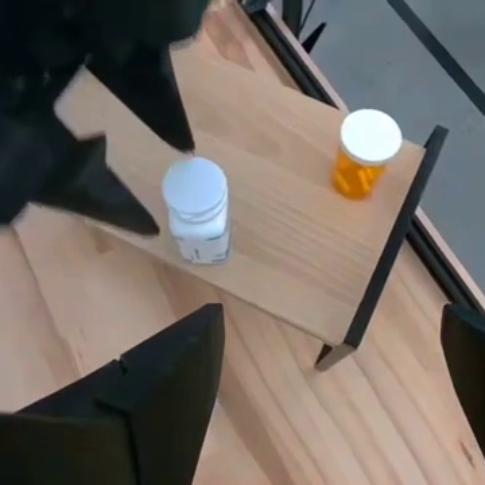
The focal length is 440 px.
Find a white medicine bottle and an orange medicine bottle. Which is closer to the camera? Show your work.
White medicine bottle: at (194, 181), depth: about 27.0 cm
Orange medicine bottle: at (371, 134), depth: about 31.5 cm
Depths: 27.0 < 31.5
Answer: white medicine bottle
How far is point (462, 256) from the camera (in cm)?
145.3
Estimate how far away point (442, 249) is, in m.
0.507
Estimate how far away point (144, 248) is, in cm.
33.9
